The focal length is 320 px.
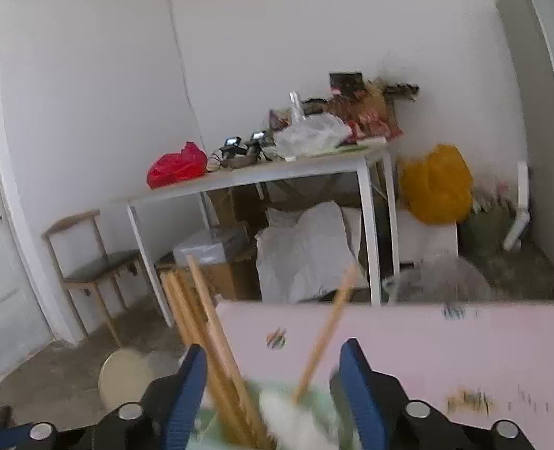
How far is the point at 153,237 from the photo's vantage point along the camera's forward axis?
7.177 ft

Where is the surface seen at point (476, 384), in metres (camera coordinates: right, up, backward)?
(0.251, -0.186, -0.302)

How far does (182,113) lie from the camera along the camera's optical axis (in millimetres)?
2565

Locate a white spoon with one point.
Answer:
(301,427)

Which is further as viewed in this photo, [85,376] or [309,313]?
[85,376]

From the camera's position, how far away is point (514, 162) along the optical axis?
5.338 ft

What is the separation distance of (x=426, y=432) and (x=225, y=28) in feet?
9.260

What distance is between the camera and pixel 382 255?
1.724 metres

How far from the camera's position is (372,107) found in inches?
66.83

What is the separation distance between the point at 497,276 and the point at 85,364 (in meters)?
2.204

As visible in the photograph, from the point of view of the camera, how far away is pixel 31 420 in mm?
904

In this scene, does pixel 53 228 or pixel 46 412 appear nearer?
pixel 46 412

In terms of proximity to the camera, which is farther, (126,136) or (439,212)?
(126,136)

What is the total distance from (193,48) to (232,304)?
101.53 inches

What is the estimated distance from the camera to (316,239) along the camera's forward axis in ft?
5.234

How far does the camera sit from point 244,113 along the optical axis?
242.0cm

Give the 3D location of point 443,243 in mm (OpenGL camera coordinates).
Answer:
(894, -72, -1557)

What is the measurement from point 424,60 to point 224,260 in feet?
5.792
